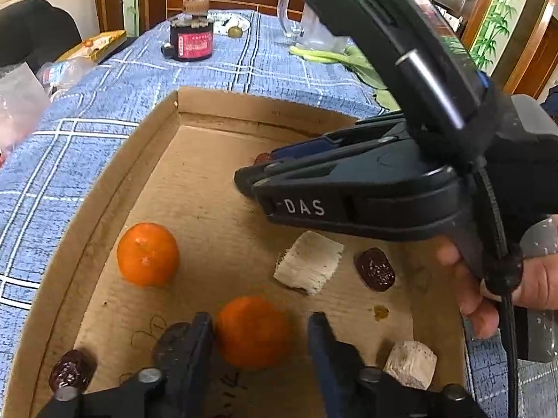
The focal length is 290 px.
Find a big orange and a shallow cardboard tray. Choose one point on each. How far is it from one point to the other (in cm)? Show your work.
Big orange: pixel (145, 251), depth ≈ 13.3 cm
Shallow cardboard tray: pixel (172, 174), depth ≈ 19.7 cm
Gap across the image ≈ 5.4 cm
Depth gap = 19.7 - 13.3 = 6.4 cm
Total distance = sqrt(gap across the image^2 + depth gap^2) = sqrt(5.4^2 + 6.4^2) = 8.4 cm
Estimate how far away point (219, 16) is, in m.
0.428
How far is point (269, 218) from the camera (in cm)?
11.2
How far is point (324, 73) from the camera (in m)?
0.336
